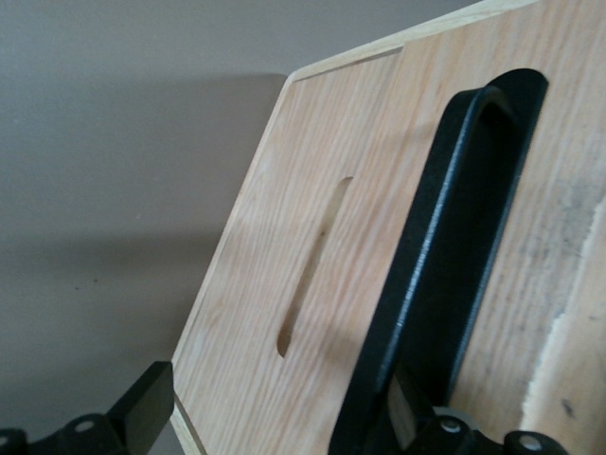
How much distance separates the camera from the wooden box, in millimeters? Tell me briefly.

The wooden box sits about 241 millimeters away.

